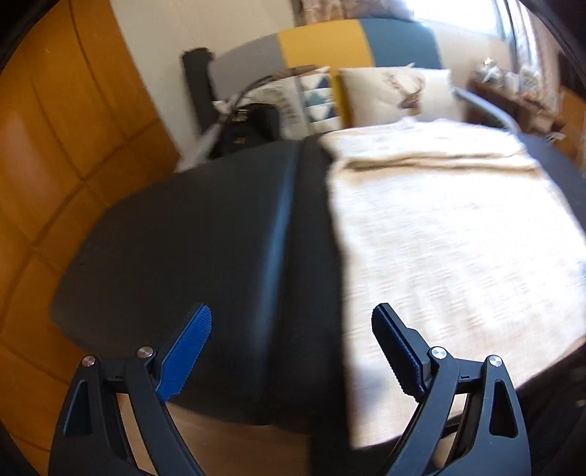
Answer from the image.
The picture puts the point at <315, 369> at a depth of 17.1 cm.
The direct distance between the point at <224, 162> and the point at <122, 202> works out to 49.0 cm.
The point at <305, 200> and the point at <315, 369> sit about 24.1 cm from each other.
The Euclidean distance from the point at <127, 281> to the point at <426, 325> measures 47.3 cm.
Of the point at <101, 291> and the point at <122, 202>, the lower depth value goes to the point at <101, 291>.
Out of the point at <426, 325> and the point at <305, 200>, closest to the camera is the point at <426, 325>.
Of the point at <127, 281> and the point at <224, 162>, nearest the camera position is the point at <127, 281>.
